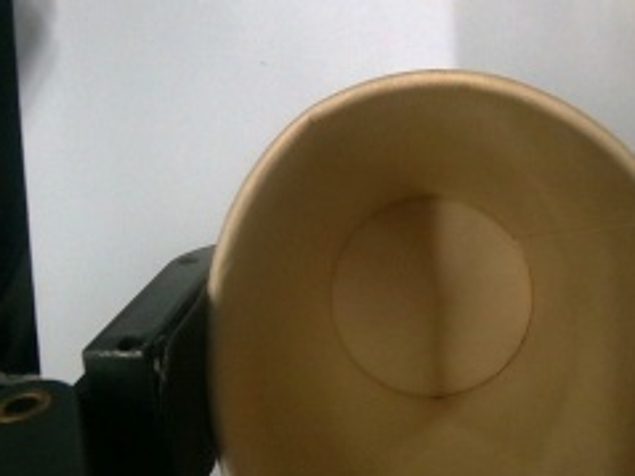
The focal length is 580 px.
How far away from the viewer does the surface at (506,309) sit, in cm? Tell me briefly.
14.0 centimetres from the camera.
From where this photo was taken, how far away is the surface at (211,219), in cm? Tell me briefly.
That's 24.7 centimetres.
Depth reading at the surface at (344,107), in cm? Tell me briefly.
Roughly 6.6 centimetres.
